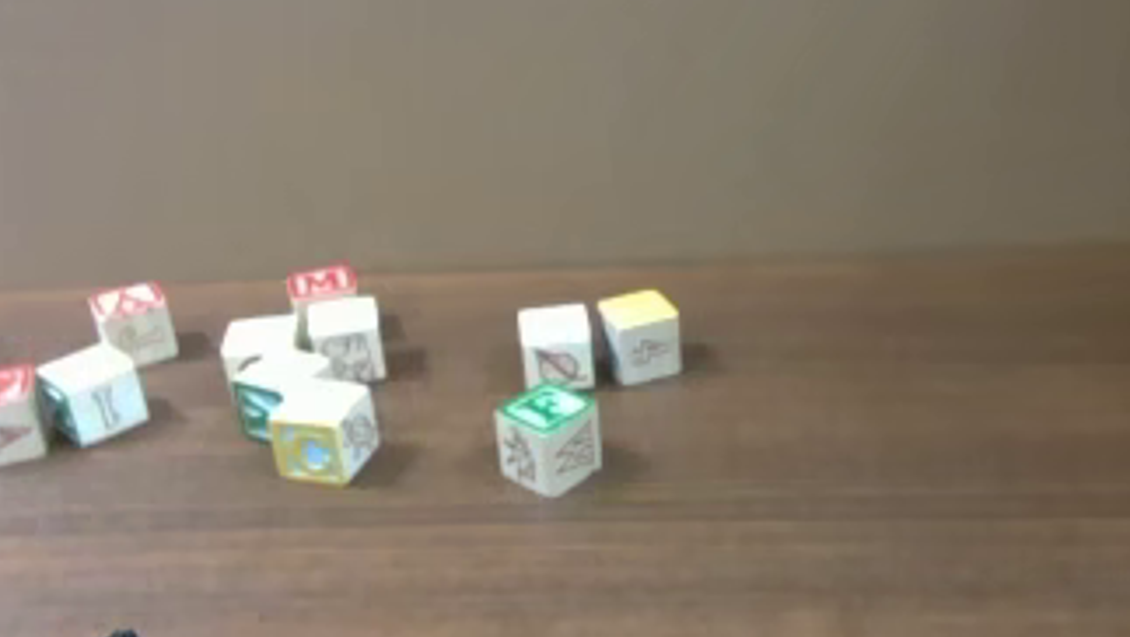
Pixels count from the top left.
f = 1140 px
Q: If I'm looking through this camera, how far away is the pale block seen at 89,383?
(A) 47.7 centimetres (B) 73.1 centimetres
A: A
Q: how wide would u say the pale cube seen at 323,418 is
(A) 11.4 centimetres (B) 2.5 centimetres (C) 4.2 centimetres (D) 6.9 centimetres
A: C
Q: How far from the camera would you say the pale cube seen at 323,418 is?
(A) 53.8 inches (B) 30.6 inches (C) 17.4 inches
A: C
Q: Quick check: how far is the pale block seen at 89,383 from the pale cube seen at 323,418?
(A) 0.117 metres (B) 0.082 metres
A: A
